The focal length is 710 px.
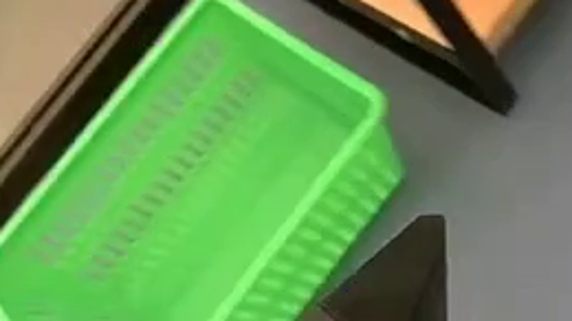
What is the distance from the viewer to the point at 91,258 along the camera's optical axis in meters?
0.346

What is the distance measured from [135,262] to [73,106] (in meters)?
0.114

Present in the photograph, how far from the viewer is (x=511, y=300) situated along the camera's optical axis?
0.251 metres

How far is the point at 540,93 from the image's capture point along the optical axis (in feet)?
0.906

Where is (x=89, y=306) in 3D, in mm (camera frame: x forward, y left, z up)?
(346, 84, -64)

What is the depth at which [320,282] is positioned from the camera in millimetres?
295

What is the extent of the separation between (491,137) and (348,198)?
0.064 m

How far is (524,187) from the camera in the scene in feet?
0.868

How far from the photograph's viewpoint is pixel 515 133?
276 millimetres

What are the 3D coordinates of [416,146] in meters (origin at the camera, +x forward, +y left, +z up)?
(0.298, -0.056, 0.006)

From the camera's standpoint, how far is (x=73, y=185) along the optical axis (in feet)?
1.071

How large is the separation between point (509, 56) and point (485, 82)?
1.47 inches

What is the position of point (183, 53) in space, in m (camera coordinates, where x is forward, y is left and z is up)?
(0.322, 0.042, 0.046)

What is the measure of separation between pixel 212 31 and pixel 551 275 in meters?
0.177

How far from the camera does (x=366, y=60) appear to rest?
1.091 feet

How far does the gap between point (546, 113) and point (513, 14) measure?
45 millimetres

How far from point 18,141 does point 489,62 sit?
282mm

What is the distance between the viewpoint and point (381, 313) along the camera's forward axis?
7.5 cm
